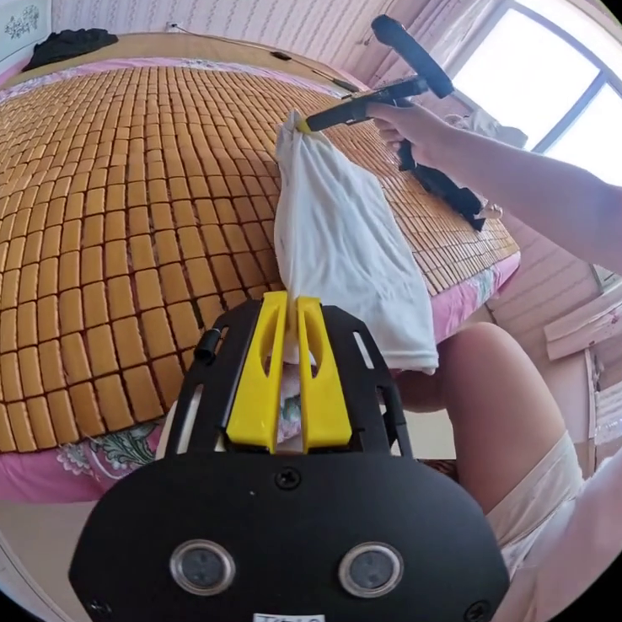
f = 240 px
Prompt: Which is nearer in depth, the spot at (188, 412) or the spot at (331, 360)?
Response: the spot at (188, 412)

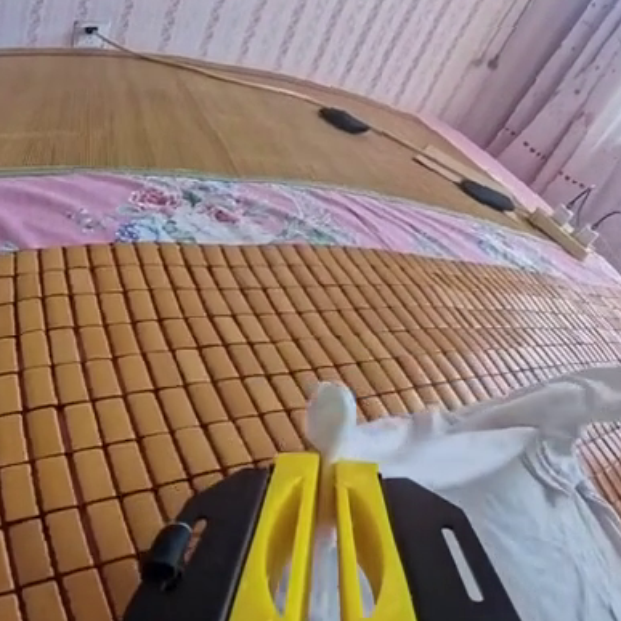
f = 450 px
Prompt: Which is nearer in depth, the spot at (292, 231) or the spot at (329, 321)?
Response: the spot at (329, 321)

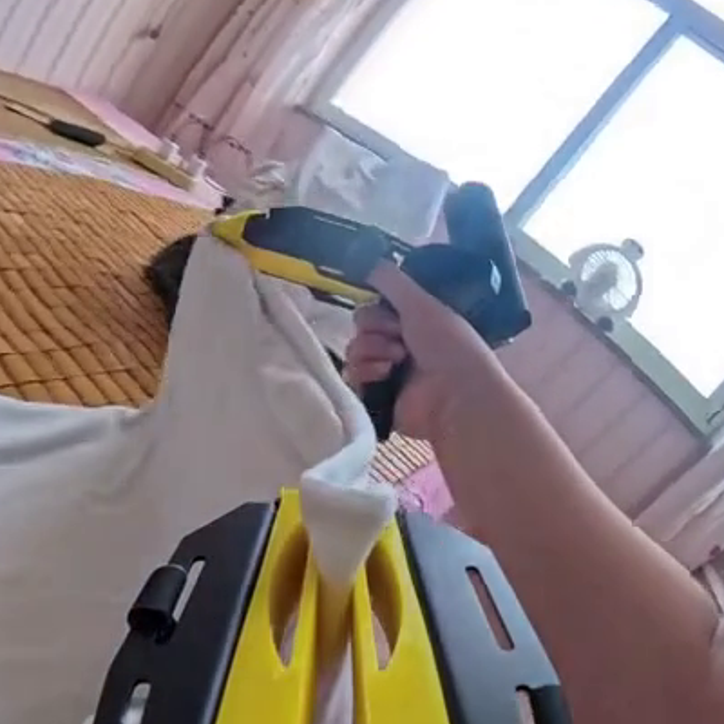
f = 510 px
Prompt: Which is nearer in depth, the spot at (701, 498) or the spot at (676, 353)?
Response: the spot at (701, 498)

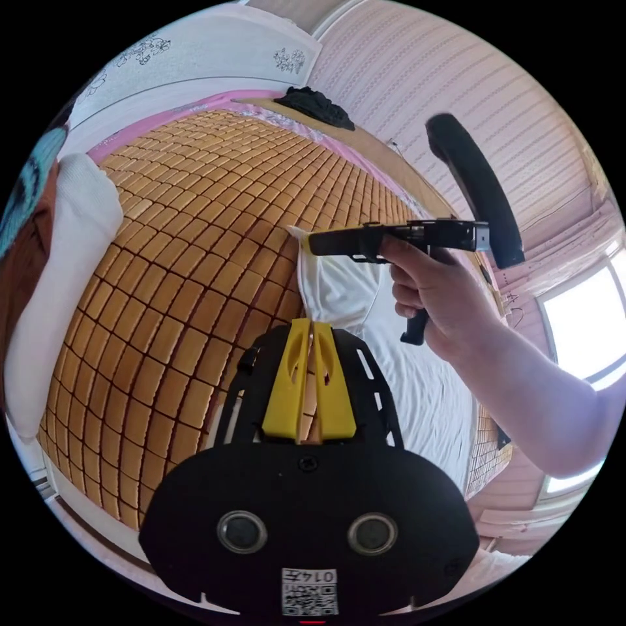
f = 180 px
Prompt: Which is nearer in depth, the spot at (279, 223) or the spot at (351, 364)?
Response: the spot at (351, 364)

